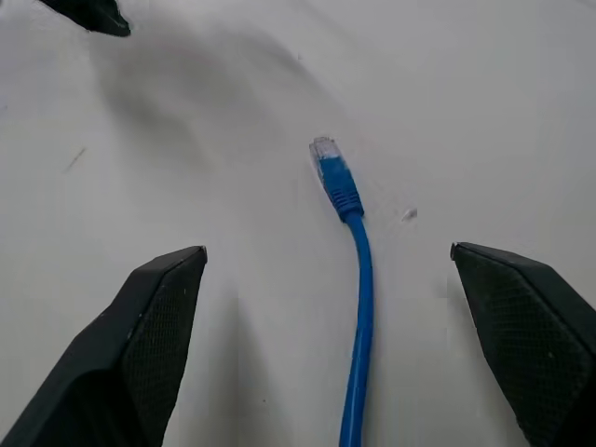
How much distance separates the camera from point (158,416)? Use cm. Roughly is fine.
Approximately 7 cm.

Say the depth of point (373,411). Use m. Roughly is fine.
It's 0.10 m away.

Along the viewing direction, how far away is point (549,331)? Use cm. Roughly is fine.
Roughly 6 cm.

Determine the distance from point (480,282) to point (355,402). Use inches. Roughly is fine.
It's about 2 in.

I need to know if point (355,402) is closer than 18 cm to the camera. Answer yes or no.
Yes

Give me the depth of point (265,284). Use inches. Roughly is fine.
I'd say 5 in.

